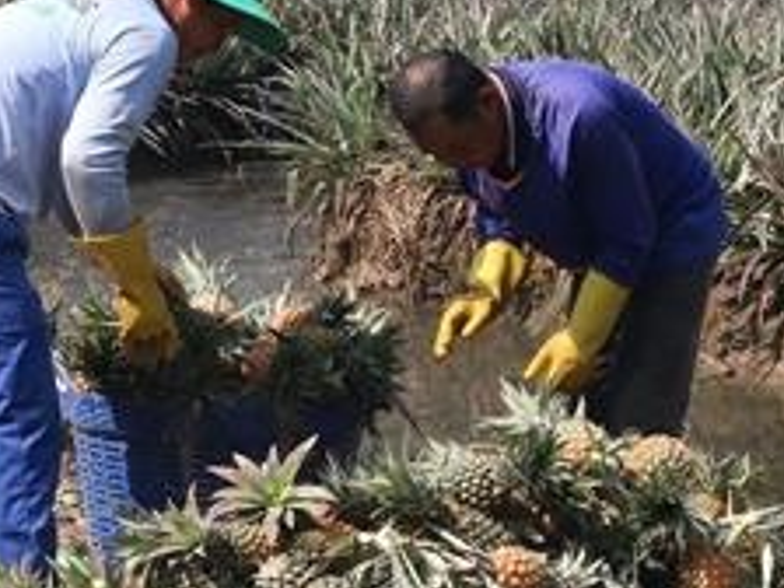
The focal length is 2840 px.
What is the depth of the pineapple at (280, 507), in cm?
548.4
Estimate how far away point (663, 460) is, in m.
5.70
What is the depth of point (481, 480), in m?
5.50
